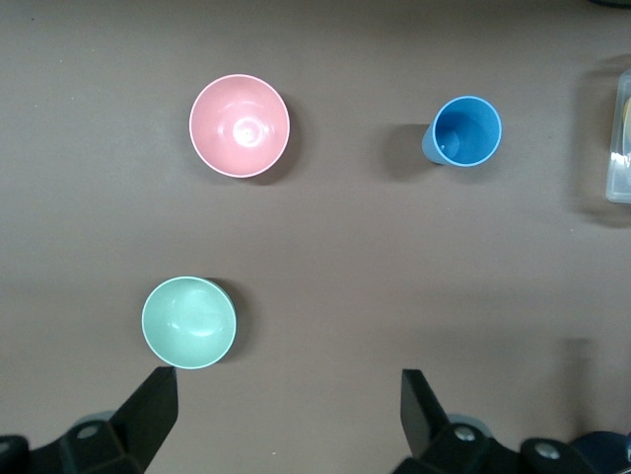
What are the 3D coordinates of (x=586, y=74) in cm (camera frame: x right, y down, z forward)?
(38.7, -23.6, 54.5)

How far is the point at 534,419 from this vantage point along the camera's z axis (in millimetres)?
592

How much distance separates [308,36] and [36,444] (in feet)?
2.52

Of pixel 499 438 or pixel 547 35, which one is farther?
pixel 499 438

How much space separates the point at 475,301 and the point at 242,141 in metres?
0.42

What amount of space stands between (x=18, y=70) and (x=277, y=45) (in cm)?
38.7

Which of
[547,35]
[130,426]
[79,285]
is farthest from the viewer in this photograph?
[79,285]

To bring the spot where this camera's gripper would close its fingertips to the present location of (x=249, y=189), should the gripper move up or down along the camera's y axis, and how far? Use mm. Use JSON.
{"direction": "up", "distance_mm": 133}

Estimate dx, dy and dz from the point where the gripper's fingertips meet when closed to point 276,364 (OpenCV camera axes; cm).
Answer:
(-5.4, 13.7, 43.1)

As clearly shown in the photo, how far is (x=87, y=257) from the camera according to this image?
585mm

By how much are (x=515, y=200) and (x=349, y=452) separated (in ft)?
1.53

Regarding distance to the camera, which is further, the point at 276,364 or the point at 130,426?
the point at 276,364

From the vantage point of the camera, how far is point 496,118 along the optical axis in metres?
0.45

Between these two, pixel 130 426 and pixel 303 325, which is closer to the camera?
pixel 130 426

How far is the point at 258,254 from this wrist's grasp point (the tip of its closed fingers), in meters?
0.42

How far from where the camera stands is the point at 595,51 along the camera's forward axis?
21.35 inches

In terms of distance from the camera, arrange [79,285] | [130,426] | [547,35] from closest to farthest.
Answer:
[130,426] → [547,35] → [79,285]

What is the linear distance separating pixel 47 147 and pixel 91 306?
25.0 cm

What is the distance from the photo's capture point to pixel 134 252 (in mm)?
583

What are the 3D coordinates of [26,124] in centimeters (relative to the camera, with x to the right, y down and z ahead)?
(-43.9, -17.1, 56.8)

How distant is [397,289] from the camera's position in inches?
22.79

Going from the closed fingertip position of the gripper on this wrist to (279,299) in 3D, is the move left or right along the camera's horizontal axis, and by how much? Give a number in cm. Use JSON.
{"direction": "left", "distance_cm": 4.8}

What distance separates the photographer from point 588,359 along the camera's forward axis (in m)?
0.58

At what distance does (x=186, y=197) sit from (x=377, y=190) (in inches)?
11.23

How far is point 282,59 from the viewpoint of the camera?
552mm

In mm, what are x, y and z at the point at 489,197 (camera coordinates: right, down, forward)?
(254, -60, 564)

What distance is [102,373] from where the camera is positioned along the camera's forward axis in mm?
602
